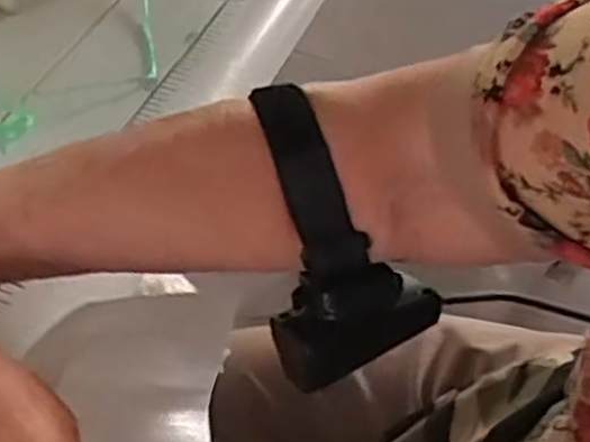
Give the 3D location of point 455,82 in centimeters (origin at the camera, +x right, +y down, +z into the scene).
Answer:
(6.1, -5.3, 31.7)

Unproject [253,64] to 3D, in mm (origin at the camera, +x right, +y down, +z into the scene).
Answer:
(-26, -97, 504)

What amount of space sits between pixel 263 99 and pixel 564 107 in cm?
11.7

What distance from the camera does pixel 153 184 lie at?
1.026 ft

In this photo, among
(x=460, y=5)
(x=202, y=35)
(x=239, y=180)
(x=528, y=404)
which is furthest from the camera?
(x=460, y=5)

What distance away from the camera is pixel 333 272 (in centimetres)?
33.2

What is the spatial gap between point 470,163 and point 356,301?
75 mm

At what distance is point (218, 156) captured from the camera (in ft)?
1.029

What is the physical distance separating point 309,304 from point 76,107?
0.189m

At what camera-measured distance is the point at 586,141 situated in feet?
0.879

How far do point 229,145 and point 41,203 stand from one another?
2.93 inches

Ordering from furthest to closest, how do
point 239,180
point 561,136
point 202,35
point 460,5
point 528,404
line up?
point 460,5, point 202,35, point 528,404, point 239,180, point 561,136

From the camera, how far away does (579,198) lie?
0.285 meters

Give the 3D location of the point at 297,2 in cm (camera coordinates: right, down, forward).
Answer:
(0.1, -14.3, 53.4)

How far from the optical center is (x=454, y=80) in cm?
31.7

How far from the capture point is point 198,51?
49.0cm

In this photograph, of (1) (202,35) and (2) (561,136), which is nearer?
(2) (561,136)

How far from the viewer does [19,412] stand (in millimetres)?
269

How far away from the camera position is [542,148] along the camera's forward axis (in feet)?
0.913

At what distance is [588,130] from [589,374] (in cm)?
11.0

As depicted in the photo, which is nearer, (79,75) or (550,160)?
(550,160)

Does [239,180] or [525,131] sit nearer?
[525,131]

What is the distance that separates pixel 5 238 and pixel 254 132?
0.334 feet
